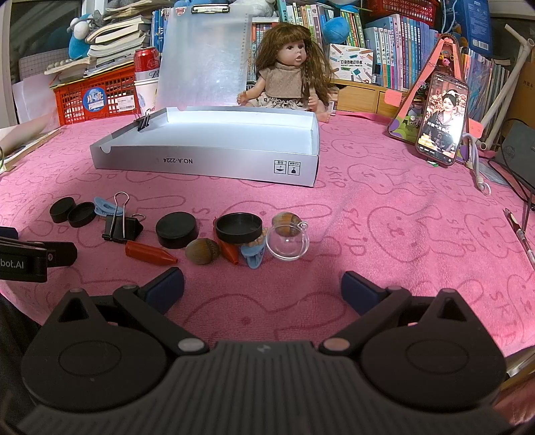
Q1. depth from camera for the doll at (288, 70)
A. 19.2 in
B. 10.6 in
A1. A

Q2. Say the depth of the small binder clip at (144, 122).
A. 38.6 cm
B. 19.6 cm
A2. A

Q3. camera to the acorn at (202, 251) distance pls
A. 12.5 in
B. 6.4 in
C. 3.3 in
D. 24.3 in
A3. B

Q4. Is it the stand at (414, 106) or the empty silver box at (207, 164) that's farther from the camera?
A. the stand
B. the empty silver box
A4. A

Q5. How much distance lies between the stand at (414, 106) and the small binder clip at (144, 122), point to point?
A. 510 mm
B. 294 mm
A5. A

